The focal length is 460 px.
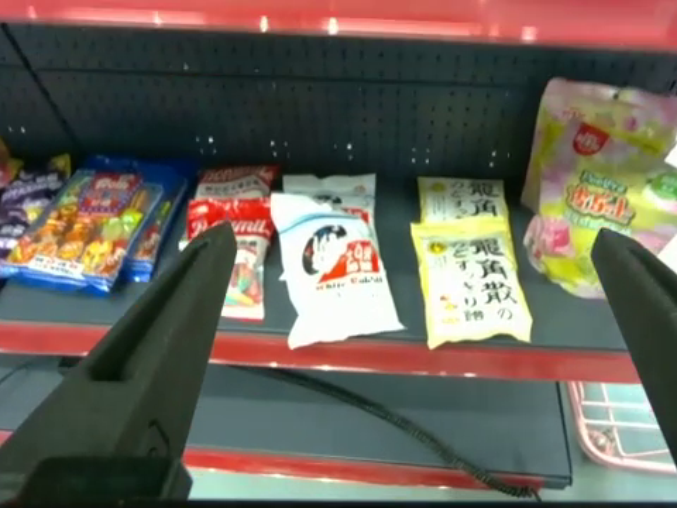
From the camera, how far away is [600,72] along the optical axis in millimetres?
530

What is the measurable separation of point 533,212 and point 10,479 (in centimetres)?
66.6

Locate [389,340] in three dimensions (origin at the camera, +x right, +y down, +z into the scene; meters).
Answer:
(0.061, 0.100, 0.528)

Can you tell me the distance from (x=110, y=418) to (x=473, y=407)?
0.847 m

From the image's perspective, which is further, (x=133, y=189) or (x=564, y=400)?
(x=564, y=400)

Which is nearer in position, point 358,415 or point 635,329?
point 635,329

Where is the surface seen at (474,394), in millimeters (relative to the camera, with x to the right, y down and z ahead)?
(256, 263, 845)

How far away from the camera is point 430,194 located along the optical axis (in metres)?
0.652

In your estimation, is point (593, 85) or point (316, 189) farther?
point (316, 189)

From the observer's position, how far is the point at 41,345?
608mm

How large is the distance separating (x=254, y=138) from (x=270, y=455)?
529mm

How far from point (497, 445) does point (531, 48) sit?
634mm

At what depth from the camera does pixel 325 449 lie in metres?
0.815

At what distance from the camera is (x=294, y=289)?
562mm

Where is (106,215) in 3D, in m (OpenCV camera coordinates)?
(-0.301, -0.049, 0.650)

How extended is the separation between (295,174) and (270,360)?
11.69 inches

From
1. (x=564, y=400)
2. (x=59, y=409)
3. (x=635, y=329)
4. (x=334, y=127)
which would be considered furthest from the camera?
(x=564, y=400)

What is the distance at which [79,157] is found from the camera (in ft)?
2.518

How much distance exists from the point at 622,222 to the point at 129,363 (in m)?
0.518

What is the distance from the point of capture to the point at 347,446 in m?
0.812

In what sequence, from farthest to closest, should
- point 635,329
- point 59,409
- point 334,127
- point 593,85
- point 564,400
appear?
point 564,400, point 334,127, point 593,85, point 635,329, point 59,409

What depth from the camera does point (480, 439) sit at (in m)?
0.800

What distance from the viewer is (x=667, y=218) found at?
440 millimetres
